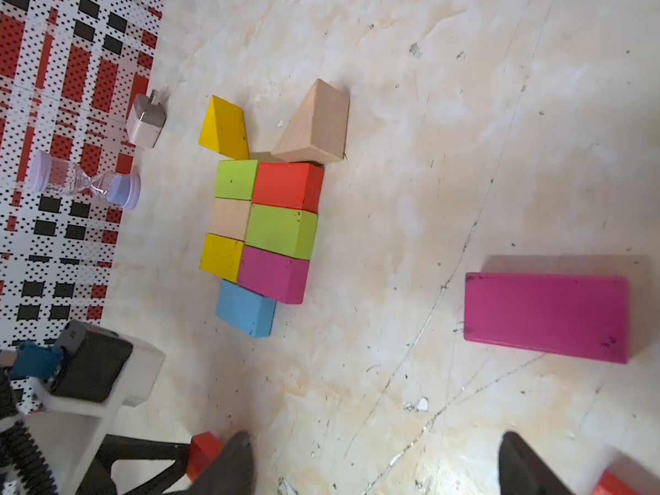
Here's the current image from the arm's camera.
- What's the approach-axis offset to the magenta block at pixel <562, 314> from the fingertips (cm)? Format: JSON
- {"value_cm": 5.2}
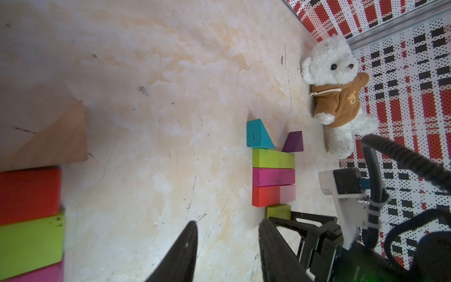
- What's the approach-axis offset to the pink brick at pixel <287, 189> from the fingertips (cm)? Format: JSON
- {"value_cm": 17.3}
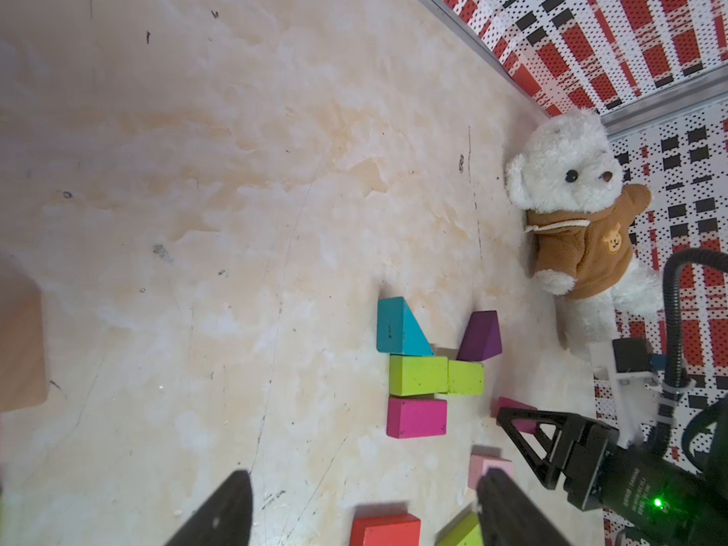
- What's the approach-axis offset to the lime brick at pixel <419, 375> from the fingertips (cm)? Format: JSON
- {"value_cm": 16.7}
